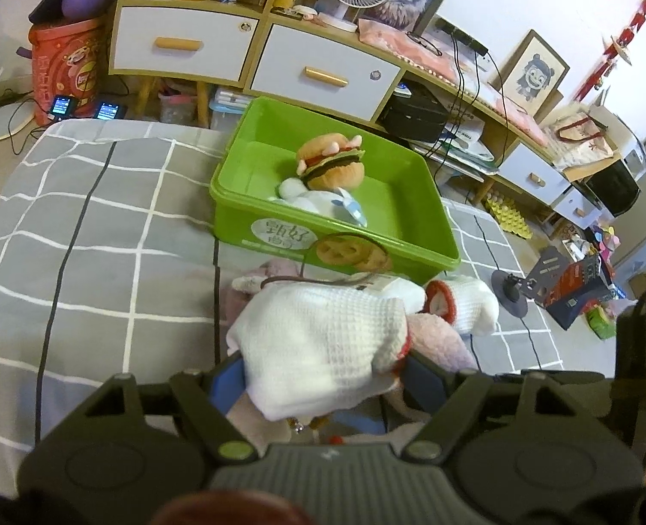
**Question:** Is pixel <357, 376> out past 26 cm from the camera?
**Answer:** No.

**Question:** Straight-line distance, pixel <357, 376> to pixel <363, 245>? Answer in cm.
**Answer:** 18.0 cm.

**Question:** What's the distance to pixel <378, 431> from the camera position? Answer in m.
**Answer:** 0.239 m.

